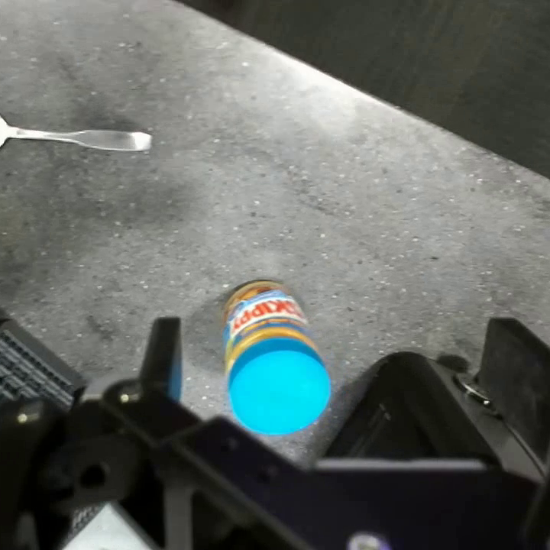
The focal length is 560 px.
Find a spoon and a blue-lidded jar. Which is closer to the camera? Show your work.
Spoon: pixel (41, 135), depth ≈ 45.4 cm
Blue-lidded jar: pixel (273, 359), depth ≈ 38.9 cm
Comparison: 38.9 < 45.4
Answer: blue-lidded jar
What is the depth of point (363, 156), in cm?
47.3
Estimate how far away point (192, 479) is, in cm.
8.9
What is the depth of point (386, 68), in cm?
138.9
